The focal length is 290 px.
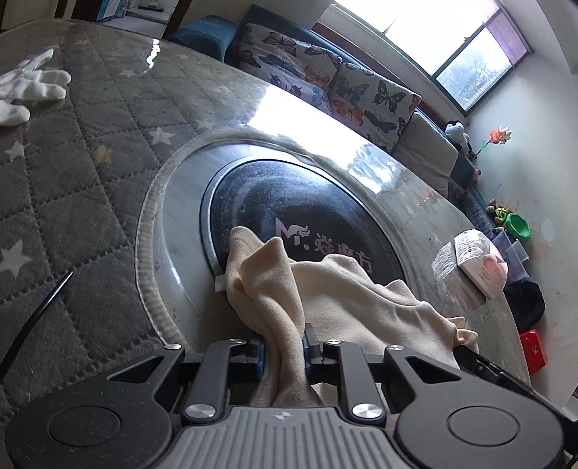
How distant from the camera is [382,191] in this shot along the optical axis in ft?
1.368

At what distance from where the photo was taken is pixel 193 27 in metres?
0.900

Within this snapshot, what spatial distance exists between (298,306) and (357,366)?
0.219 feet

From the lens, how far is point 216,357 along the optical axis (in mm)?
86

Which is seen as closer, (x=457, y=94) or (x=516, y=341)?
(x=516, y=341)

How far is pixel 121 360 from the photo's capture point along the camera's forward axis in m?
0.114

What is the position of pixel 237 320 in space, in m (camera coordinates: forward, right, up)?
(0.169, -0.032, -0.053)

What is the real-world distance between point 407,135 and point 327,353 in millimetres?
2117

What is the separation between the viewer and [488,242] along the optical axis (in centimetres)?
42.2

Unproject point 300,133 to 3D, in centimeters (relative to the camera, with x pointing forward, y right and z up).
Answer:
(38.5, 1.6, 14.2)

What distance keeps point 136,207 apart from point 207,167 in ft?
0.270

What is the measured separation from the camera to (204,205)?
0.211 meters

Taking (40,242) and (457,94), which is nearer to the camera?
(40,242)

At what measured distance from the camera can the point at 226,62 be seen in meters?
1.307

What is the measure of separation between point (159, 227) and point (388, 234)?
0.898ft

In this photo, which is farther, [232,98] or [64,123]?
[232,98]

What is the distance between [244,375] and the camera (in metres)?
0.094

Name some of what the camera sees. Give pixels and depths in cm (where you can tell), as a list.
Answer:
- white glove (25, 90)
- table (90, 205): 15.3 cm
- round dark burner (302, 228): 25.9 cm
